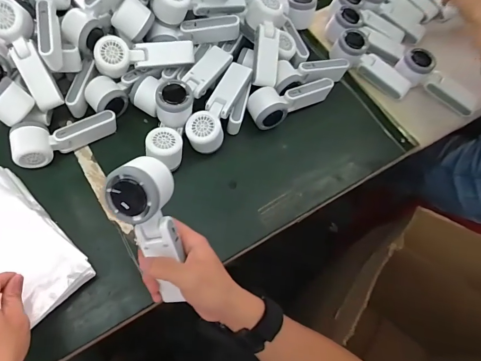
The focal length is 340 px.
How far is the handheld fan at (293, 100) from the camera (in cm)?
61.6
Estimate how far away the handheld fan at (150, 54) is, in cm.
57.8
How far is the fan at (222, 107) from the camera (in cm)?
58.7
